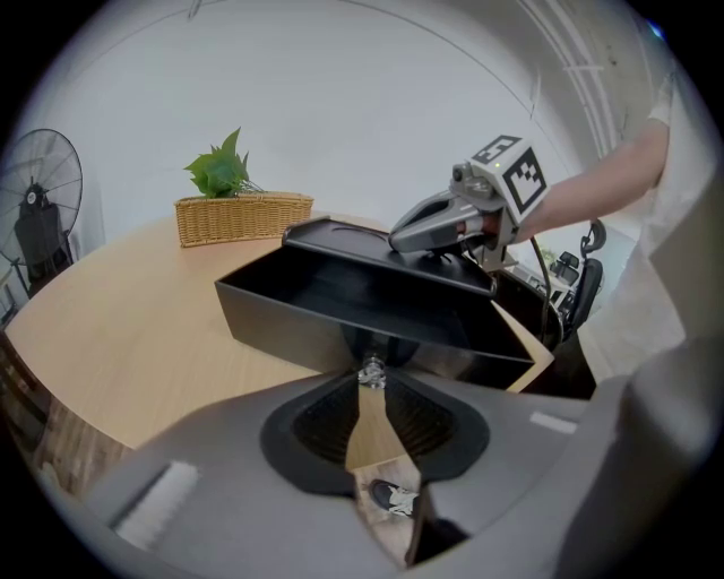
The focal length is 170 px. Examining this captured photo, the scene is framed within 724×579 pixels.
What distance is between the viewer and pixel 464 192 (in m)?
0.174

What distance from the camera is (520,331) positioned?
23.9 centimetres

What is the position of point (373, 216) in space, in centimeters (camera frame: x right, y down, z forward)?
(5.6, -43.6, 99.0)

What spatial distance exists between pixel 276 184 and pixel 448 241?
38.16 inches

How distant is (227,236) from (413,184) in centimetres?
100.4

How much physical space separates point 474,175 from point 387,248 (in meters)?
0.142

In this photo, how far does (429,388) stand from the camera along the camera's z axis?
0.067 m

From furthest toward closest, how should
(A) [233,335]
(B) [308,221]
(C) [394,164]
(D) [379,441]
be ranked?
(C) [394,164], (B) [308,221], (A) [233,335], (D) [379,441]

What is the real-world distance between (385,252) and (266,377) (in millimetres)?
170

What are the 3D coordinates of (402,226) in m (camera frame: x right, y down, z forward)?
(0.046, -0.076, 0.202)

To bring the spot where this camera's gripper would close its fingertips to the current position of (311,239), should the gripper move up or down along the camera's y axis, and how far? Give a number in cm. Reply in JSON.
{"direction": "up", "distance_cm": 10.8}

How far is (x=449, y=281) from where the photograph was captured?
0.166m

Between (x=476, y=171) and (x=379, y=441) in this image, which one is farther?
(x=476, y=171)

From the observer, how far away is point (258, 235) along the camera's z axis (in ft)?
1.130

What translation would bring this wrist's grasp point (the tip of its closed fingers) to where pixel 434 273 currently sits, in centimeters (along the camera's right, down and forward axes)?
(6.6, -6.9, 6.3)

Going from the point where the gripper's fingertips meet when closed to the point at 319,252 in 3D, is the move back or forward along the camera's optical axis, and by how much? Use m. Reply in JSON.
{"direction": "forward", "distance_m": 0.059}

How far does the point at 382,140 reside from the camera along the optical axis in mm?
760

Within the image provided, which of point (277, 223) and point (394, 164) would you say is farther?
point (394, 164)

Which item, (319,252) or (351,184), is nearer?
(319,252)

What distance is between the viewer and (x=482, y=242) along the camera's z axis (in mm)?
188

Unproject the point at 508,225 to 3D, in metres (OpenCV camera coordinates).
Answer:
(0.149, -0.065, 0.140)

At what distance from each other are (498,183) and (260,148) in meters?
1.055

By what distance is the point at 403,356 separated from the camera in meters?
0.108

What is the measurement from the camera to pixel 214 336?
0.418ft

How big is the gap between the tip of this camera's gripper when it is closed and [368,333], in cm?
2.6

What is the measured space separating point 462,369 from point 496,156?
7.99 inches

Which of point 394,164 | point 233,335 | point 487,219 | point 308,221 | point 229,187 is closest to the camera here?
point 233,335
